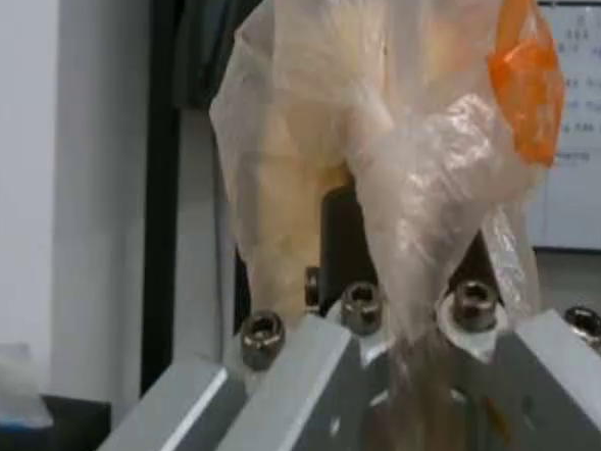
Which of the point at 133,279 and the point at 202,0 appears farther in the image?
the point at 133,279

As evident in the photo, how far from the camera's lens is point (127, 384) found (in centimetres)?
95.7

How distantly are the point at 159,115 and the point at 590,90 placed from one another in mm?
2392

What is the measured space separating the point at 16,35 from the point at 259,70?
2.240 ft

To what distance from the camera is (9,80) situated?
2.310 ft

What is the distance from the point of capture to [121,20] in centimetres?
82.0

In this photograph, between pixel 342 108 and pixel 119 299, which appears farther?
pixel 119 299

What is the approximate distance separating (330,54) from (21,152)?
703 millimetres

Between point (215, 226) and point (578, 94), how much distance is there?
2.032 m

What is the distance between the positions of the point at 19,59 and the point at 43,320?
0.898 feet

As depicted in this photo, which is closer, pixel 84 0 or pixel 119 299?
pixel 84 0

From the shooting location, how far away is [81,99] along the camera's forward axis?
2.446ft

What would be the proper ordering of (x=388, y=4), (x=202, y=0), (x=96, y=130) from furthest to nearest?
(x=96, y=130)
(x=202, y=0)
(x=388, y=4)

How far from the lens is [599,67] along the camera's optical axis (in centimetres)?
238.7

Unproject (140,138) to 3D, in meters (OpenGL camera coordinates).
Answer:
(-0.284, 0.118, -0.904)

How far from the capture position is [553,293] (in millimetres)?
2651

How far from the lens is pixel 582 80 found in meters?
2.405

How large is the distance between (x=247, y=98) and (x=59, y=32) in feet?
2.129

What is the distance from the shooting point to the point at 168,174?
0.797 meters

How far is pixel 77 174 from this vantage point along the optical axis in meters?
0.757

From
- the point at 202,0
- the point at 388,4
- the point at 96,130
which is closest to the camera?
the point at 388,4

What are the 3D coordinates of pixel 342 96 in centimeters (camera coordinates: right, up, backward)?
(1.1, 2.5, -12.6)

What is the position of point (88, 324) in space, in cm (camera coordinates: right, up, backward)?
(-33.3, -11.6, -82.2)
